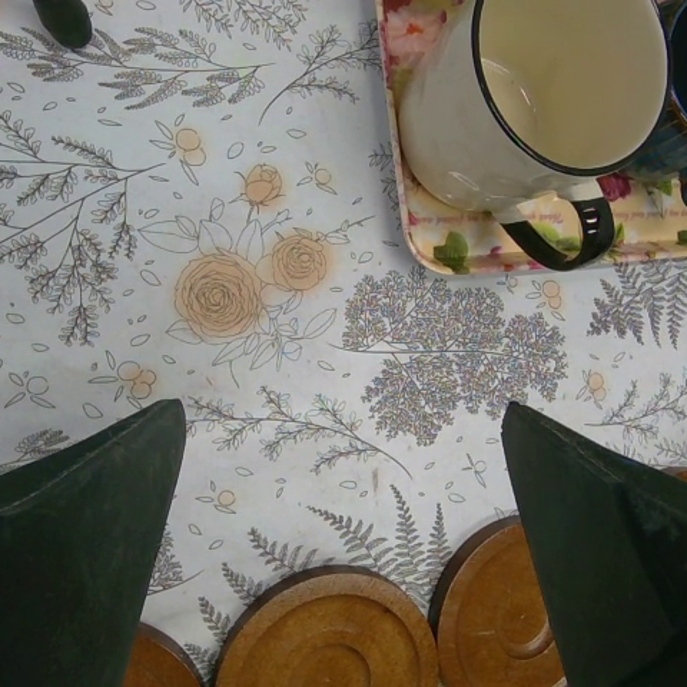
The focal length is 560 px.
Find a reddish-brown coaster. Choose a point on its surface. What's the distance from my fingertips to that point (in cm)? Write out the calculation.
Where the fingertips would meet: at (344, 416), depth: about 14.9 cm
Reddish-brown coaster: at (334, 626), depth: about 26.4 cm
Forward = object depth - fingertip depth = 26.4 - 14.9 = 11.5 cm
Right of the fingertips: about -0.6 cm
Down from the fingertips: about 11.3 cm
Total distance = sqrt(forward^2 + right^2 + down^2) = sqrt(11.5^2 + (-0.6)^2 + 11.3^2) = 16.1 cm
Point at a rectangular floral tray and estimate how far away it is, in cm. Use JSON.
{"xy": [657, 229], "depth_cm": 32.8}
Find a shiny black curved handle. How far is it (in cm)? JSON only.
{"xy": [597, 225], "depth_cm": 22.2}
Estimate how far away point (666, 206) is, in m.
0.329
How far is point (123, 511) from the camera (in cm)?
10.9
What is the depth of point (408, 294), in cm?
28.4
